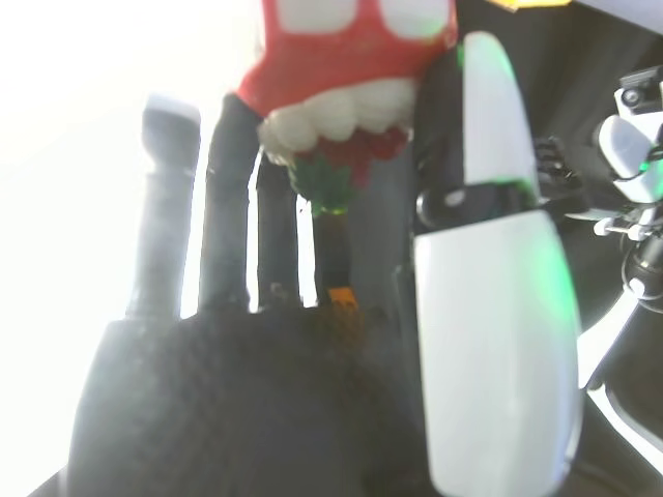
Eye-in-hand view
Which object, the surface at <493, 20> or the surface at <629, 345>, has more distance to the camera?

The surface at <493, 20>.

Could you estimate how far the surface at <638, 173> is from the camera? A rough figure will do.

Approx. 26 cm.

how far away is the surface at <632, 319> from the camera in this shot
A rough figure will do.

Approx. 47 cm.

Depth reading at the surface at <650, 260>? A rough figure will do.

Approx. 39 cm.

